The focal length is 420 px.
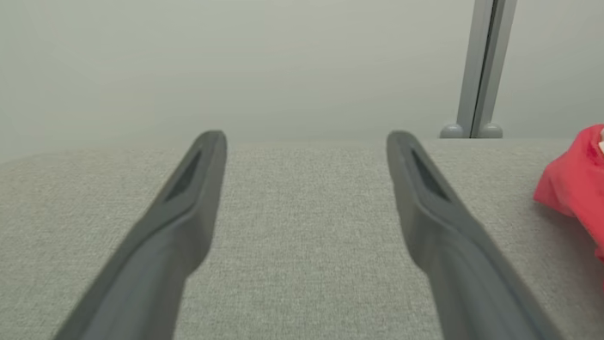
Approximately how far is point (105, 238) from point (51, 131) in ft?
1.85

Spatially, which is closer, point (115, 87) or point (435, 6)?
point (435, 6)

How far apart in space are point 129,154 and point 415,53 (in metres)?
0.46

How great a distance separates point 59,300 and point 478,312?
0.28 metres

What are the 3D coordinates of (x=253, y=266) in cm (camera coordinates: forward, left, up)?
(28.9, 3.1, -6.3)

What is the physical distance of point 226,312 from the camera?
260 millimetres

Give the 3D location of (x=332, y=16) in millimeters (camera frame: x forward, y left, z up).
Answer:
(641, -50, 242)

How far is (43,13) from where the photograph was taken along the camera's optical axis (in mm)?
658

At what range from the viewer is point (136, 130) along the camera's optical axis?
769 millimetres

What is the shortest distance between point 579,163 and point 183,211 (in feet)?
0.97

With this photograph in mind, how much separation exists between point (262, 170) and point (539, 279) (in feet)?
0.79

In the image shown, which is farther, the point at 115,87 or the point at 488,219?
the point at 115,87

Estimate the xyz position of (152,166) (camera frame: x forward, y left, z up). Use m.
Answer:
(0.428, 0.148, 0.004)

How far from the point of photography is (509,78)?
68.7 centimetres

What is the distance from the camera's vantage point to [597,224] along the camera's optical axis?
0.734 feet

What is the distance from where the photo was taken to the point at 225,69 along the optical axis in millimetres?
697

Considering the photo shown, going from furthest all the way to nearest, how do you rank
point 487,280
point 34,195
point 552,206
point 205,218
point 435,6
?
point 435,6 → point 34,195 → point 552,206 → point 205,218 → point 487,280

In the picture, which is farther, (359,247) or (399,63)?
(399,63)

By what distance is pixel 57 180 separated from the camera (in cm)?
41.0

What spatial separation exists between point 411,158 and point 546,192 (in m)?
0.26

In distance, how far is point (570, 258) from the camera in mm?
279

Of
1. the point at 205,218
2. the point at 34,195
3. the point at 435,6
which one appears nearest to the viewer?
the point at 205,218

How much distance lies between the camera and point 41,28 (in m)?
0.67
